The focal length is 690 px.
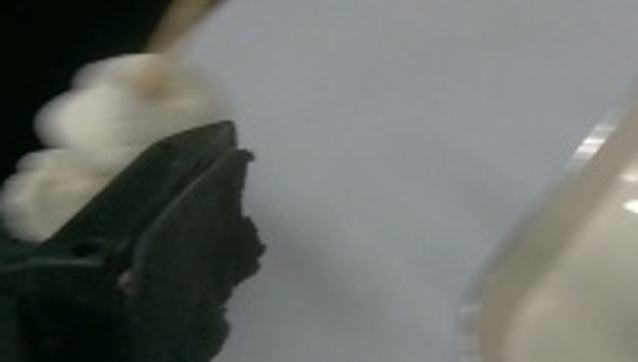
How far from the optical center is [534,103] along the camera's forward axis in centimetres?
27.0

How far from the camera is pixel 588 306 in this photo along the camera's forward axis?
209 millimetres

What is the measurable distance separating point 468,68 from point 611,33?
6.5cm

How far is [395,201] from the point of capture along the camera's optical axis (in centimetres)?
28.3

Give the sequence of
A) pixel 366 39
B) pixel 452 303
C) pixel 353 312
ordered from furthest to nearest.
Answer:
pixel 366 39 > pixel 353 312 > pixel 452 303

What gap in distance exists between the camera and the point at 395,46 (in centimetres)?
34.4

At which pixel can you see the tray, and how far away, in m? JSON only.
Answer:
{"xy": [636, 357], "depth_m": 0.192}

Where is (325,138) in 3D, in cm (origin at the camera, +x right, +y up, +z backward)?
(0.4, 2.1, -33.3)

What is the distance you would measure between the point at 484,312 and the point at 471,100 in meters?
0.11

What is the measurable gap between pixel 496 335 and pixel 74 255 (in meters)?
0.17

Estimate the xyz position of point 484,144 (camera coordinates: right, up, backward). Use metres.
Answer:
(0.067, 0.015, -0.273)

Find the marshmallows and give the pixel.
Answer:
(109, 122)

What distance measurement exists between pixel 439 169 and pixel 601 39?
86 mm

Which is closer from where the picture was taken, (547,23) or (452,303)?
(452,303)

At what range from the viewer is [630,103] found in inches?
8.68

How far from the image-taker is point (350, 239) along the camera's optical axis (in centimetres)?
28.5

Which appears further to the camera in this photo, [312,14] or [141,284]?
[312,14]

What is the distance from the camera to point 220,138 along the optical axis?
0.10 meters

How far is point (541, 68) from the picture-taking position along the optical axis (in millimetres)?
279
